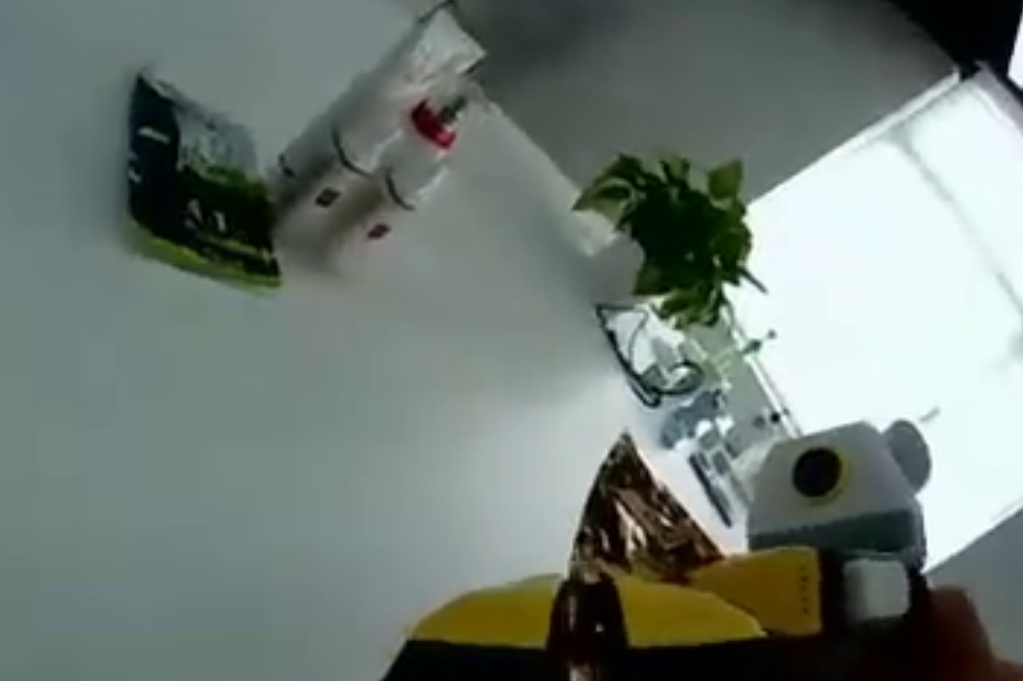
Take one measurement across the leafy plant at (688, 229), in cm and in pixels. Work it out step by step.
Real size: about 30.7 cm
Endpoints: (643, 162), (727, 288)
Apparent size = sqrt((727 - 643)^2 + (288 - 162)^2) = 151 px
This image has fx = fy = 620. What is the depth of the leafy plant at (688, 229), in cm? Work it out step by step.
Depth = focal length * real size / apparent size = 620 * 30.7 / 151 = 126.1 cm
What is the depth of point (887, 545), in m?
0.22
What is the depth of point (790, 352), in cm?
246.3
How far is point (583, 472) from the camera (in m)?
0.65
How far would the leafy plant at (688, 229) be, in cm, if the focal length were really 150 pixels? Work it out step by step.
Depth = focal length * real size / apparent size = 150 * 30.7 / 151 = 30.5 cm
